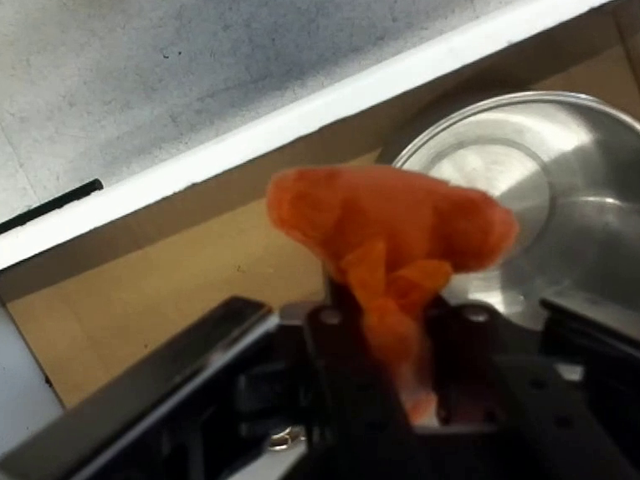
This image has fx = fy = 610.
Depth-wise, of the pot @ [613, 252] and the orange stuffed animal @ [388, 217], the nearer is the orange stuffed animal.
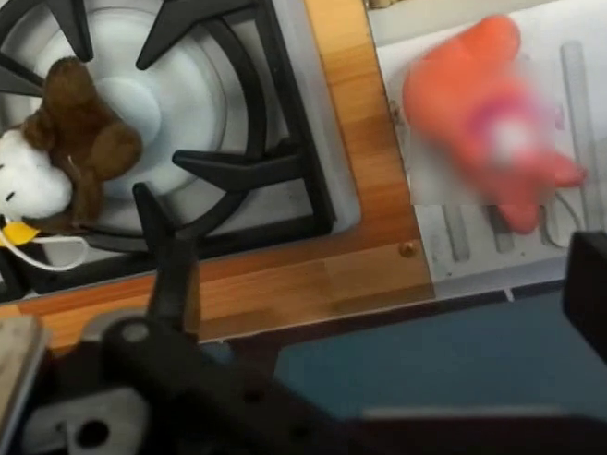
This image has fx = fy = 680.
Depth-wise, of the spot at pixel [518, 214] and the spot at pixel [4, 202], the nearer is the spot at pixel [4, 202].
